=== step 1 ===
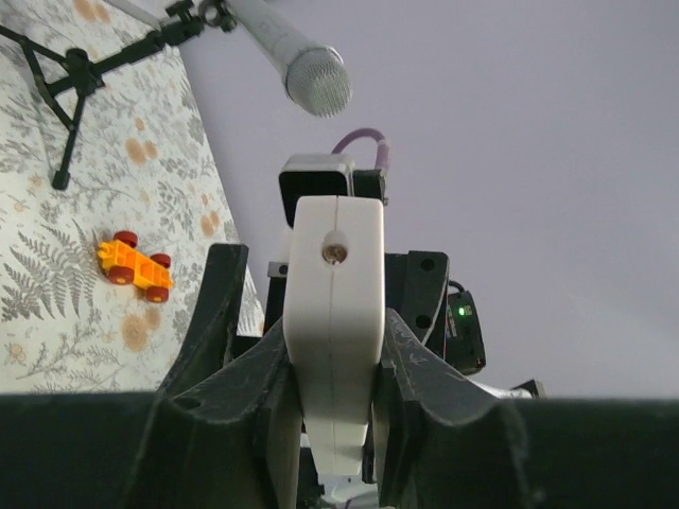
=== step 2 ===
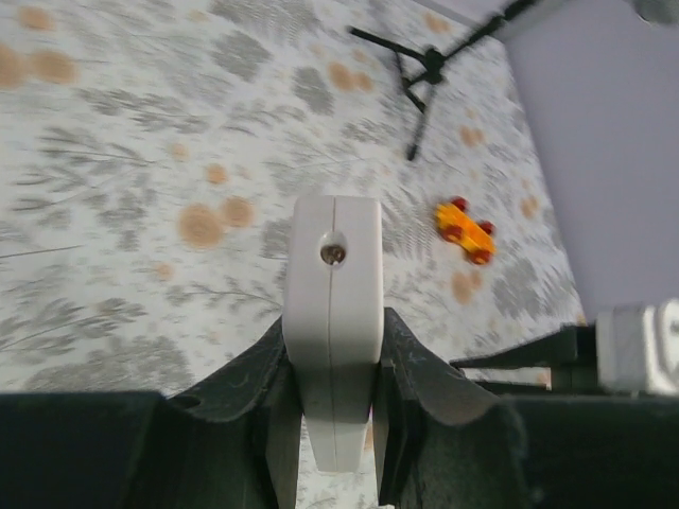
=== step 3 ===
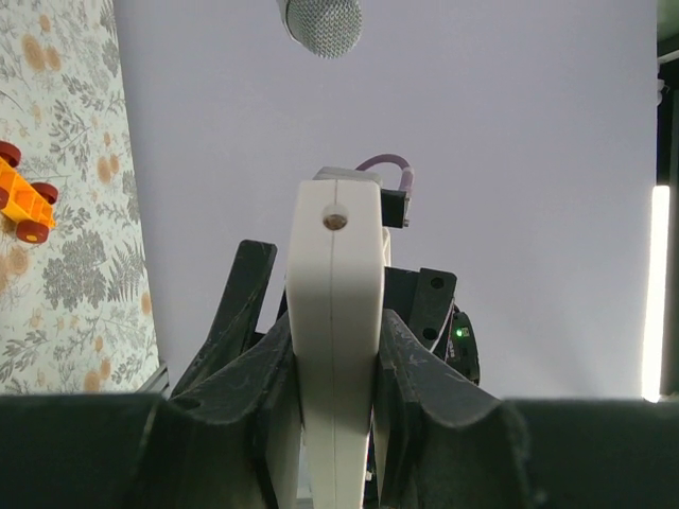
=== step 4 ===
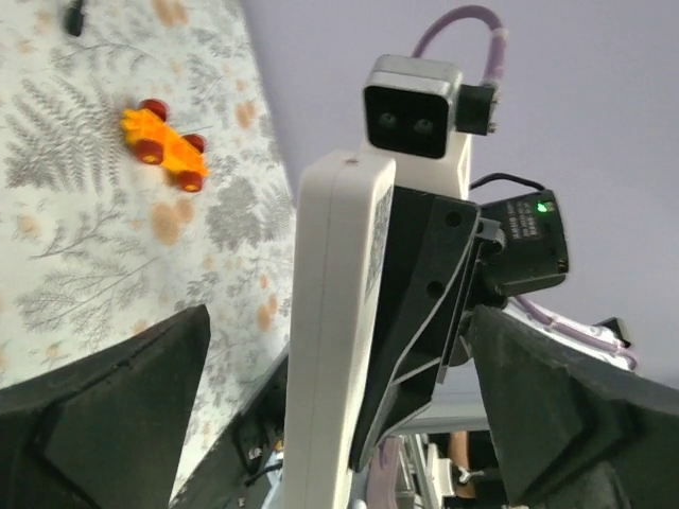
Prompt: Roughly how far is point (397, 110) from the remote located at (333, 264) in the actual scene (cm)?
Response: 12.9

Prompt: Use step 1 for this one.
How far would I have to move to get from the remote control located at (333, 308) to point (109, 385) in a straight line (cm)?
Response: 49.3

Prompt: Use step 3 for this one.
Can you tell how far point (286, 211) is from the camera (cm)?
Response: 82.9

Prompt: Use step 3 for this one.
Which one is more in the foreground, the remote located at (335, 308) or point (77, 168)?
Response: remote located at (335, 308)

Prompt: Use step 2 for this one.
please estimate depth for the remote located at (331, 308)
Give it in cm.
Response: 9.2

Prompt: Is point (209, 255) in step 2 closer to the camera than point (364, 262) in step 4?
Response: no

